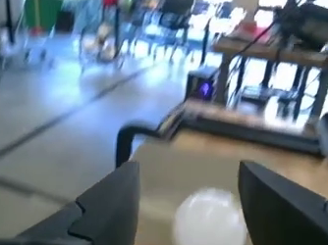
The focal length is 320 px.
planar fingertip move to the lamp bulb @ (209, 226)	Right: 2.5 cm and down: 10.1 cm.
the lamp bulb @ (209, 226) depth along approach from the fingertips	10.2 cm.
